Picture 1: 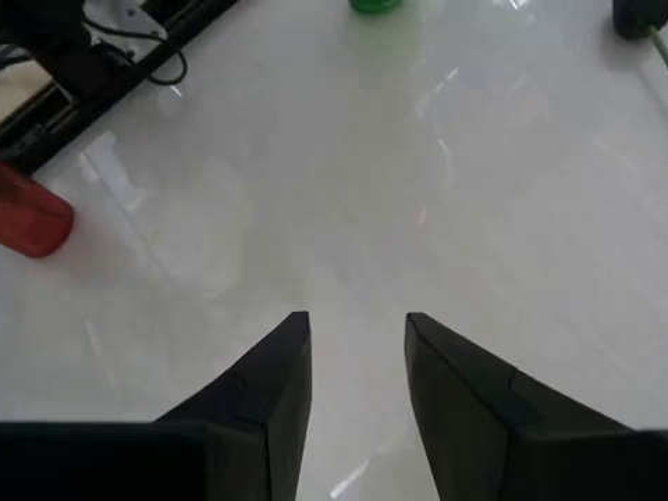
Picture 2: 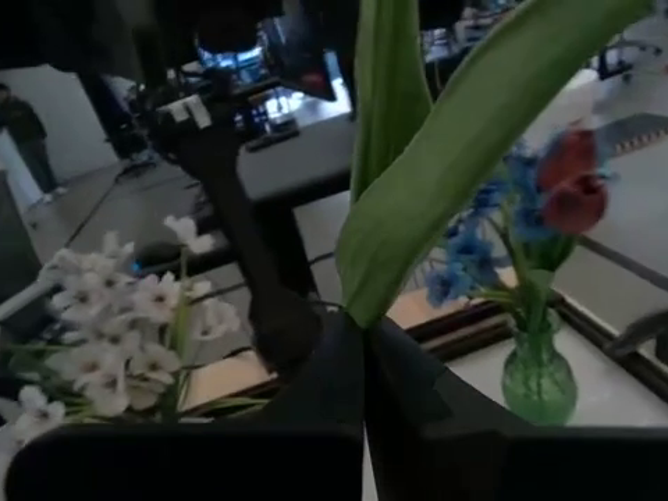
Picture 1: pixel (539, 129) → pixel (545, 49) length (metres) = 0.075
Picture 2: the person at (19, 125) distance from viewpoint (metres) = 4.415
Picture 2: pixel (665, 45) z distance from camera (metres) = 4.635
